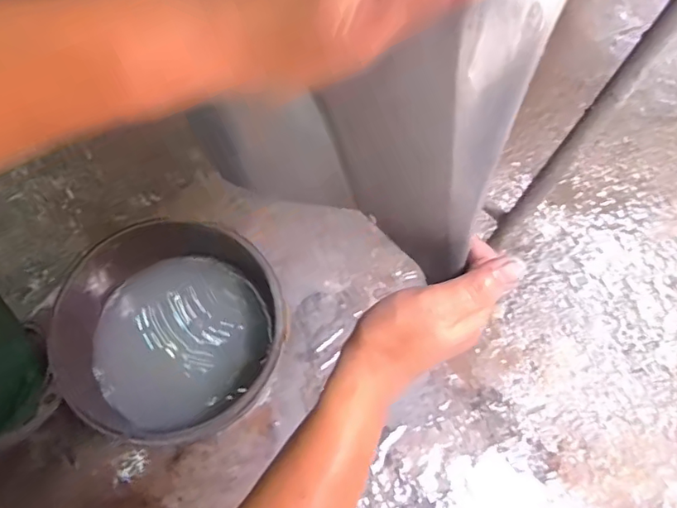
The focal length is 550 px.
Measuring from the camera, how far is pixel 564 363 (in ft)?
2.588

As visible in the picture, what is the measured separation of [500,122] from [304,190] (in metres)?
0.165

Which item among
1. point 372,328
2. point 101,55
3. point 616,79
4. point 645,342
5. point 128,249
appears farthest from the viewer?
point 645,342

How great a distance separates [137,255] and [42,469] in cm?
33.7

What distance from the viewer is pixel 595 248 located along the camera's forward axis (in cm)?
86.8

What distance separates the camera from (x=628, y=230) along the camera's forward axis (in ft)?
2.903

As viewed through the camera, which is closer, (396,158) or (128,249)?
(396,158)

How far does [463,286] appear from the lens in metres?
0.330

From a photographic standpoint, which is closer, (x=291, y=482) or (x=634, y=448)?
(x=291, y=482)

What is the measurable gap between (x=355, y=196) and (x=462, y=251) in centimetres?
8.9

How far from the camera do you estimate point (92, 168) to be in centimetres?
86.1

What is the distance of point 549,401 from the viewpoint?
0.771 metres

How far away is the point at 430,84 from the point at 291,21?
85mm

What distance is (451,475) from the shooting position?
732mm

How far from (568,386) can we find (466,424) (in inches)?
6.26

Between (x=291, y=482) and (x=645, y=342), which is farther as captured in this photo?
(x=645, y=342)

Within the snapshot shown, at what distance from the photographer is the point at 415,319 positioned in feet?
1.093

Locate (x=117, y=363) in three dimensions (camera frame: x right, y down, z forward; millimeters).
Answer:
(-304, 151, 758)

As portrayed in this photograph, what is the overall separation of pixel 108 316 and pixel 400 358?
546 millimetres

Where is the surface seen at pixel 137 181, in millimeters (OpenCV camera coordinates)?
(-315, -114, 862)

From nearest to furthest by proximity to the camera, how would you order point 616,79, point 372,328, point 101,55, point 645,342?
point 101,55
point 372,328
point 616,79
point 645,342

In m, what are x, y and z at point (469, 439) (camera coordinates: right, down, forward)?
(0.179, 0.254, 0.751)

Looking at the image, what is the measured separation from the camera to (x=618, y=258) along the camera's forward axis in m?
0.865
